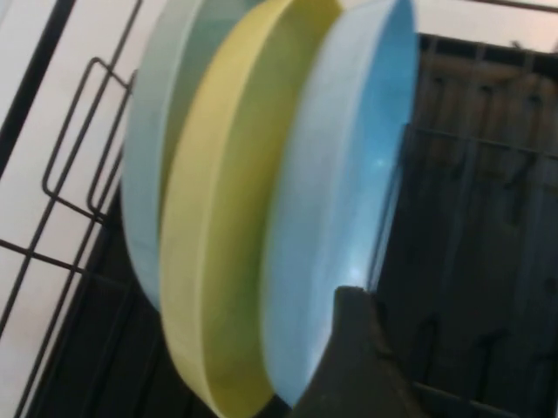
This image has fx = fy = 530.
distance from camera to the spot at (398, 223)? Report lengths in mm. The depth of the spot at (398, 223) is 334 mm.
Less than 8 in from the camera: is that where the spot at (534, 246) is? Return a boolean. false
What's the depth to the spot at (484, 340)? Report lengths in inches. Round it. The distance from the camera to the spot at (484, 340) is 12 in.
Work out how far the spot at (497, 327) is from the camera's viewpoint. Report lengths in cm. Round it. Relative to the camera, the spot at (497, 327) sits at a depth of 30 cm.
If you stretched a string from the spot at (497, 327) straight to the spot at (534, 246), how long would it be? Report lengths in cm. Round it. The vector from the spot at (497, 327) to the spot at (534, 246) has a length of 5 cm.
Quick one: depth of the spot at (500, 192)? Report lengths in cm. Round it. The camera is separated from the spot at (500, 192) by 32 cm.
